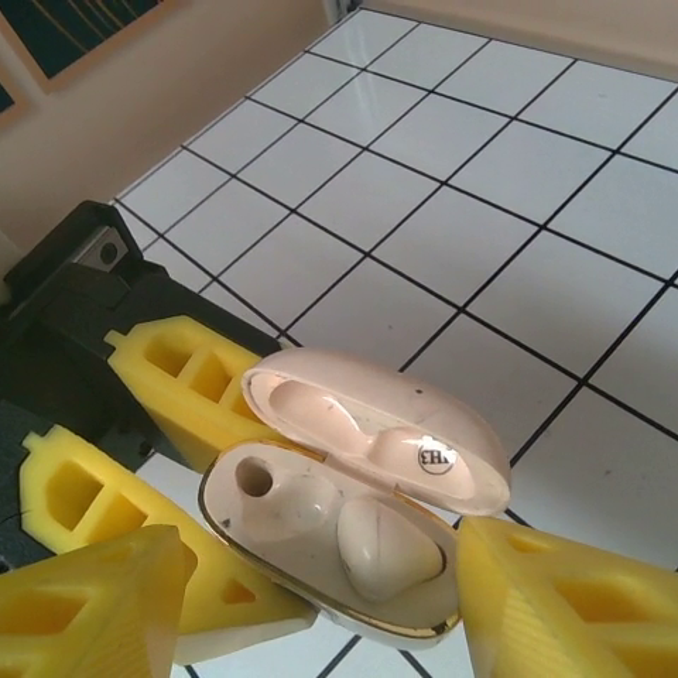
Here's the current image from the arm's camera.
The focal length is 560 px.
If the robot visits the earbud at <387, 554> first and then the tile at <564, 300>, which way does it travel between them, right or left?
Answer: right
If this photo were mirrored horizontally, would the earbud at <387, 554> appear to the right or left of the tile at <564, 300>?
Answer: right
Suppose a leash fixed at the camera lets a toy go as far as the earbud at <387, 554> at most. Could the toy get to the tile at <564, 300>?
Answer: no
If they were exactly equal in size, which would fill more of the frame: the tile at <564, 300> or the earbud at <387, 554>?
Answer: the earbud
